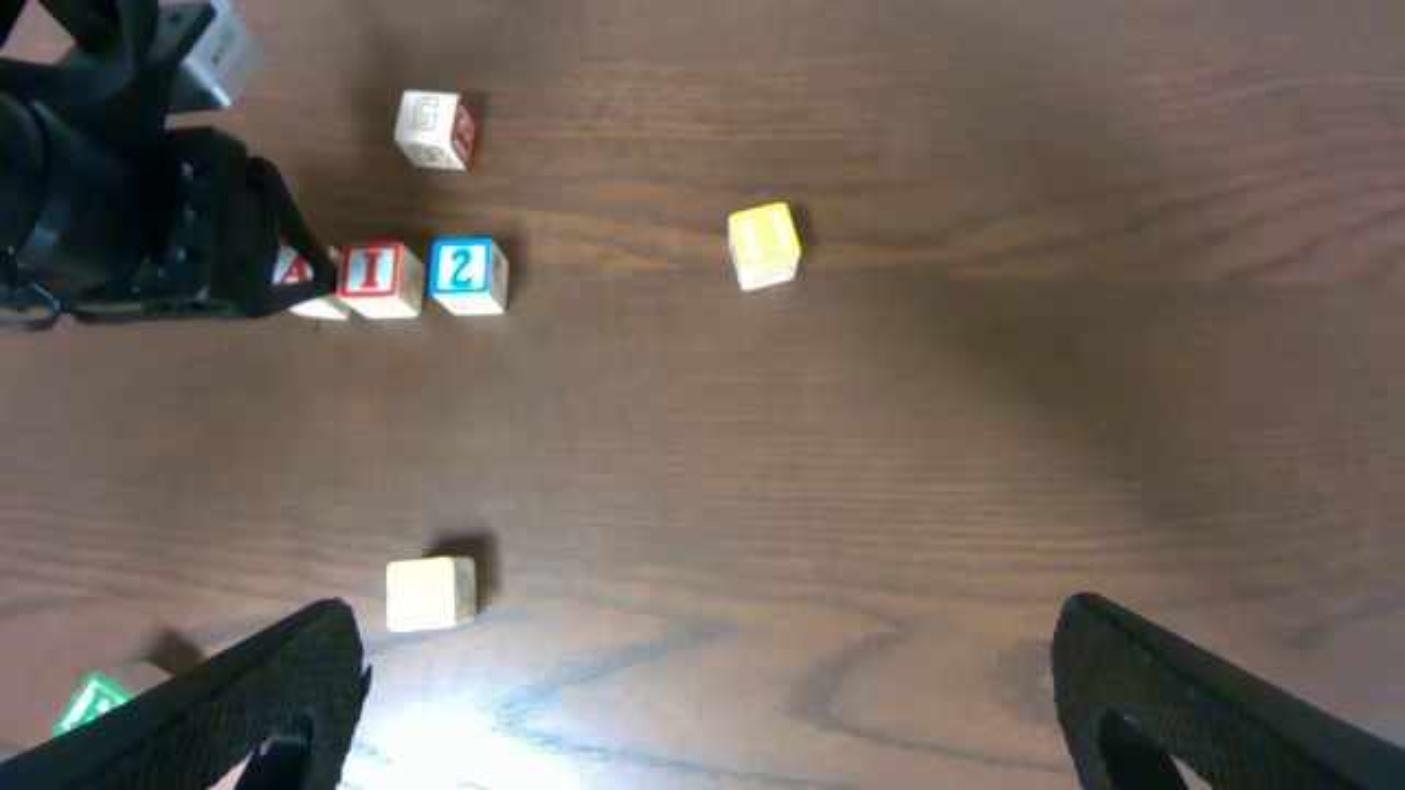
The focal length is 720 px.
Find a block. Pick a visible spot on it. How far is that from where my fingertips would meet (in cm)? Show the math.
Where the fingertips would meet: at (694, 653), depth ≈ 9.5 cm
Block: at (762, 240), depth ≈ 35.1 cm
Ahead = object depth - fingertip depth = 35.1 - 9.5 = 25.6 cm
Right of the fingertips ≈ 3.3 cm
Down from the fingertips ≈ -10.9 cm
Total distance = sqrt(ahead^2 + right^2 + down^2) = sqrt(25.6^2 + 3.3^2 + (-10.9)^2) = 28.0 cm
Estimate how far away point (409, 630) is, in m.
0.342
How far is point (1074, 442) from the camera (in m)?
0.351
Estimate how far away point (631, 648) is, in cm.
33.6
